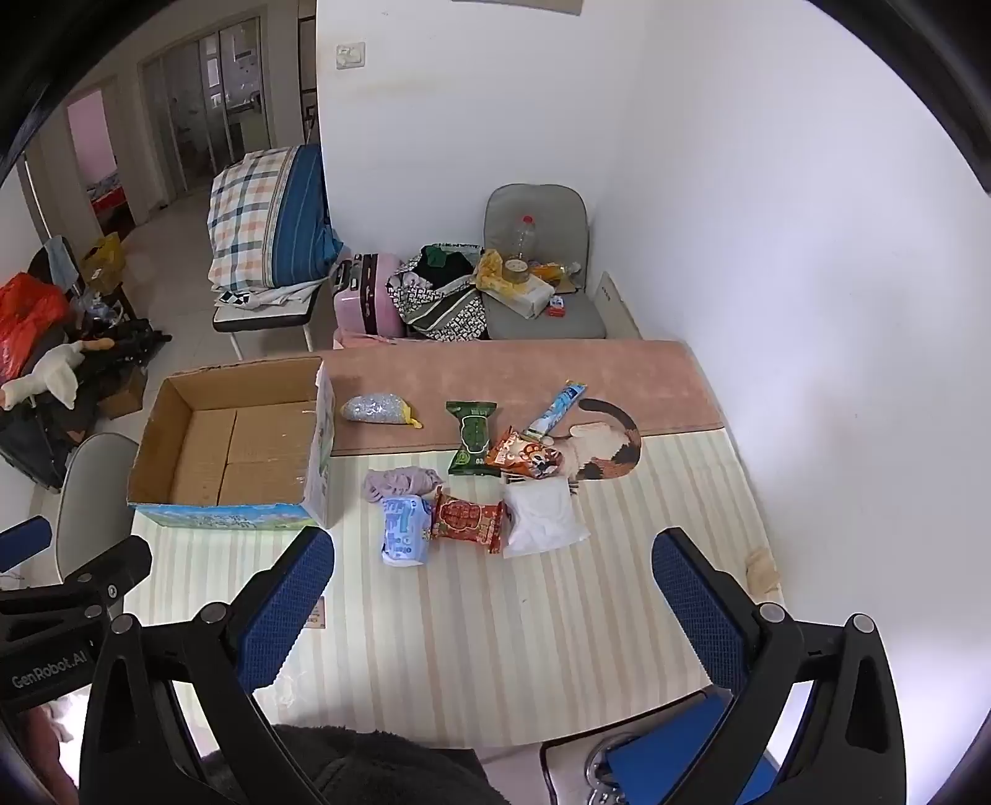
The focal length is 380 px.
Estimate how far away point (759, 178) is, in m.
0.490
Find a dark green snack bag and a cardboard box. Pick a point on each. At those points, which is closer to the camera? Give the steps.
Dark green snack bag: at (472, 415), depth ≈ 65.2 cm
Cardboard box: at (235, 445), depth ≈ 59.0 cm
Comparison: 59.0 < 65.2
Closer to the camera: cardboard box
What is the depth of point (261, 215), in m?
1.064
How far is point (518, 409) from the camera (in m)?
0.712
